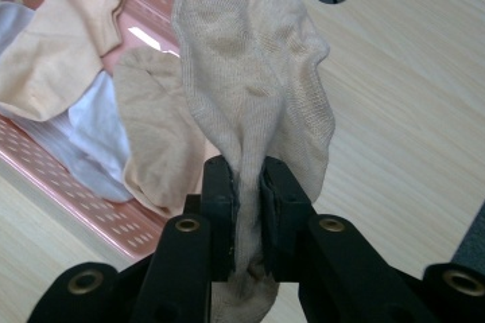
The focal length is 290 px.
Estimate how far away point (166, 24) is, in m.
0.316
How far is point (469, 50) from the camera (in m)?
0.325
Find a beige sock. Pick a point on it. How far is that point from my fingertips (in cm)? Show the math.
Where the fingertips would meet: pixel (239, 178), depth ≈ 11.2 cm
Beige sock: pixel (49, 66), depth ≈ 29.0 cm
Ahead = object depth − fingertip depth = 29.0 − 11.2 = 17.8 cm
Right of the fingertips ≈ -17.5 cm
Down from the fingertips ≈ -10.1 cm
Straight-line distance = √(ahead² + right² + down²) = √(17.8² + (-17.5)² + (-10.1)²) = 26.9 cm
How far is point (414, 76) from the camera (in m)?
0.319
